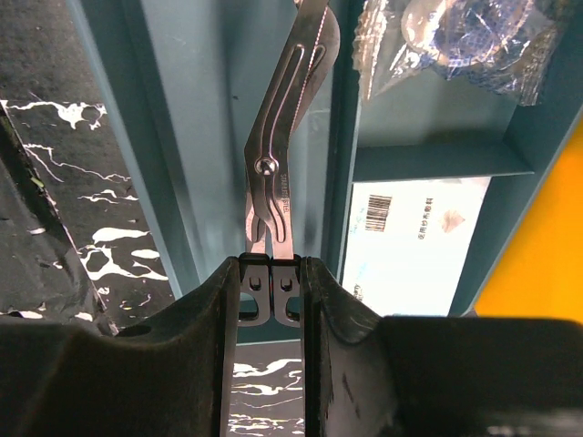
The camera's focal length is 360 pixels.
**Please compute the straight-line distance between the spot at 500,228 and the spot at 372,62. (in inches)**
Close to 4in.

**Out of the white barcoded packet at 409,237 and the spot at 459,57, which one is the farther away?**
The white barcoded packet at 409,237 is farther.

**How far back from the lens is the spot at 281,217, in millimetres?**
Estimated at 132mm.

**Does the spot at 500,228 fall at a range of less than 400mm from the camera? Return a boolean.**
true

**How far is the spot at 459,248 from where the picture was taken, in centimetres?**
Roughly 17cm.

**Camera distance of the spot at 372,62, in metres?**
0.10m or so.

